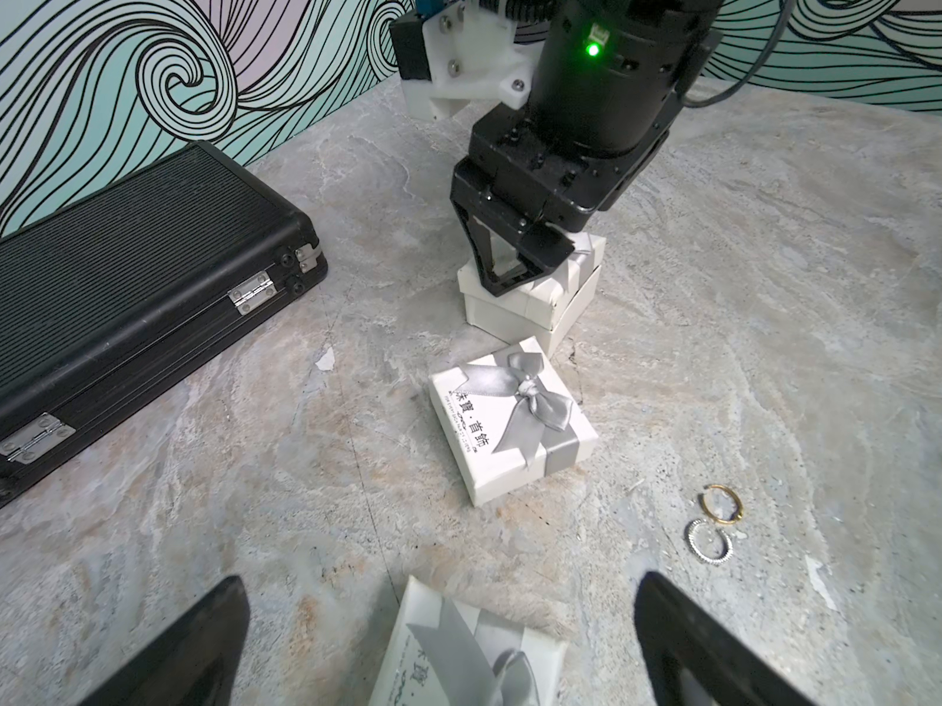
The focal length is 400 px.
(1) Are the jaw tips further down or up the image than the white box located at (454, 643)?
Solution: Up.
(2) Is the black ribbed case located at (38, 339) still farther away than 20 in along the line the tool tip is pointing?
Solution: No.
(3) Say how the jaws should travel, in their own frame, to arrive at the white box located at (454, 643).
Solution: 0.6 cm to the right, 8.8 cm down, 3.6 cm forward.
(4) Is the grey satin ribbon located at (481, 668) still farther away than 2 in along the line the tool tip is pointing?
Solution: No.
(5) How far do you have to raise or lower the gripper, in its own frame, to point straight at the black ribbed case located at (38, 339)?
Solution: 2.2 cm down.
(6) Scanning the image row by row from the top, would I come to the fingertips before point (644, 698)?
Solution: Yes.
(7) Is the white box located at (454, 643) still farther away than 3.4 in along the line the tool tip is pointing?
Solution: No.
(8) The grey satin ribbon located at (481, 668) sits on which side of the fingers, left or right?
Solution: Right.
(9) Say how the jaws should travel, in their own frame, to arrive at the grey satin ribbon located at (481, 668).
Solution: 1.6 cm to the right, 8.9 cm down, 2.8 cm forward.
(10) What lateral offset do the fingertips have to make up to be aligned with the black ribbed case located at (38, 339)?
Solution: 27.4 cm to the left.
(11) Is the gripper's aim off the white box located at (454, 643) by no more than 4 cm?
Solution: No.
